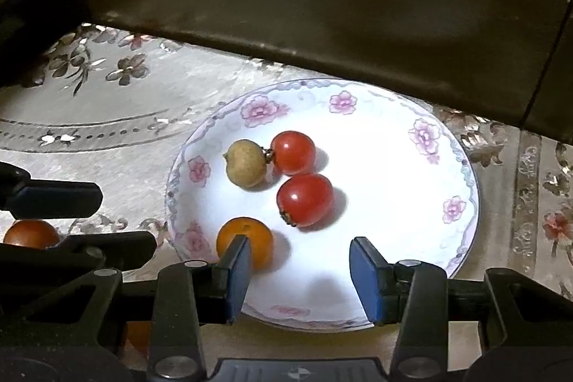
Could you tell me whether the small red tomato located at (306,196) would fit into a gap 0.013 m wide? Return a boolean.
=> False
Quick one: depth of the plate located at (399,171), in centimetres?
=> 26.8
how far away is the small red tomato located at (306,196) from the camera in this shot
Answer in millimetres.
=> 231
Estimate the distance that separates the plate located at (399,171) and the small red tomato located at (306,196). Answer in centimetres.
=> 7.3
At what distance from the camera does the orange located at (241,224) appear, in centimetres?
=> 21.7
